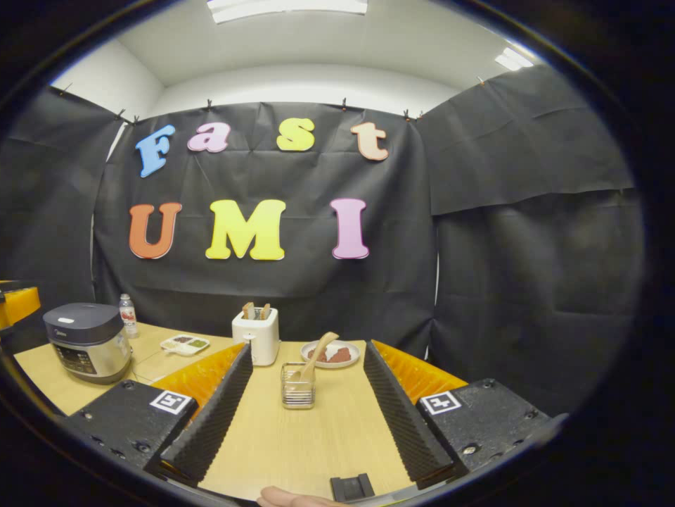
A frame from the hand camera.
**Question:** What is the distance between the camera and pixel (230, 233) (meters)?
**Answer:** 0.914 m

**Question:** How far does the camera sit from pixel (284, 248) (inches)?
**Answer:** 37.7 in

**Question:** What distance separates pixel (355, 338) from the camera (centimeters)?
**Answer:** 100.0 cm

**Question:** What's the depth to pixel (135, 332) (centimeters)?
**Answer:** 54.3 cm

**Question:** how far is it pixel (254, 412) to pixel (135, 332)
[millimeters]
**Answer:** 620 mm

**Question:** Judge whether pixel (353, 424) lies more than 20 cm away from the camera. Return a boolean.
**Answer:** true

